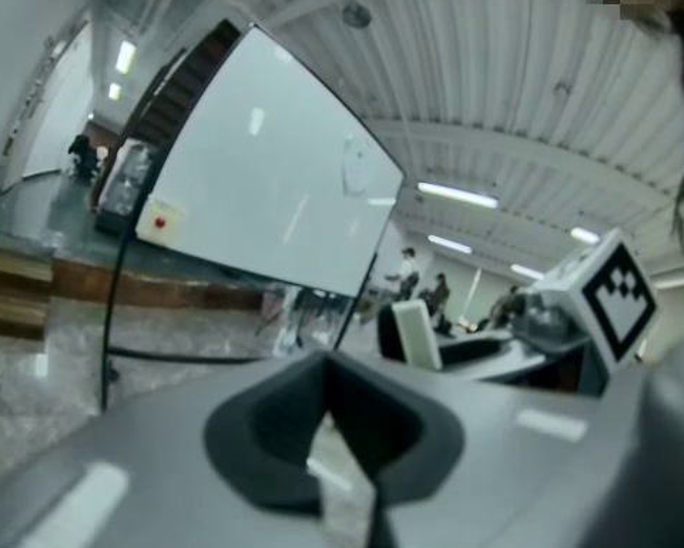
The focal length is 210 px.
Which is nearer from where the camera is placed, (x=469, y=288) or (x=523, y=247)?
(x=523, y=247)

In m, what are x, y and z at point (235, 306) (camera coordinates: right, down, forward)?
(-1.200, 0.390, 2.289)

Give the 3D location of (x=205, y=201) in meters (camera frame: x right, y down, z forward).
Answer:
(-0.471, -0.241, 0.630)

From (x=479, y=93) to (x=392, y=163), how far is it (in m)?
1.41

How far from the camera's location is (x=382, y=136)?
2.58m

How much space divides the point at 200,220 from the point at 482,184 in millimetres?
3772

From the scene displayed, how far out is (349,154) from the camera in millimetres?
984

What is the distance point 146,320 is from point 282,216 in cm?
150.6

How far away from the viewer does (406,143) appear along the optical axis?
270.1cm

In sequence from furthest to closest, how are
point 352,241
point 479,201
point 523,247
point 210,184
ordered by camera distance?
point 523,247 → point 479,201 → point 352,241 → point 210,184

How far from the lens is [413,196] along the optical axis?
3.93m

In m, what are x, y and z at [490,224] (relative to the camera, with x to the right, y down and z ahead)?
(3.036, -0.916, 3.852)

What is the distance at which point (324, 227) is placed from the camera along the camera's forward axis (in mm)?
1033

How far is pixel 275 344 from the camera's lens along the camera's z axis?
2088 millimetres

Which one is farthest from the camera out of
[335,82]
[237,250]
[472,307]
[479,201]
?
[472,307]

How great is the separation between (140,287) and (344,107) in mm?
1984

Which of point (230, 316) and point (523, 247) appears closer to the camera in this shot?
point (230, 316)

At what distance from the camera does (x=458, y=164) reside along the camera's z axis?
2.72 meters

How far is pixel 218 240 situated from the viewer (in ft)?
2.33

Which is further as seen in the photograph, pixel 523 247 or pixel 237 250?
pixel 523 247

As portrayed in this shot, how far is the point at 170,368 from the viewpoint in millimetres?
1067

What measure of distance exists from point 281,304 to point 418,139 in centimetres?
266.0

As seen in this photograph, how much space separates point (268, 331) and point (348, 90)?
299.9 cm
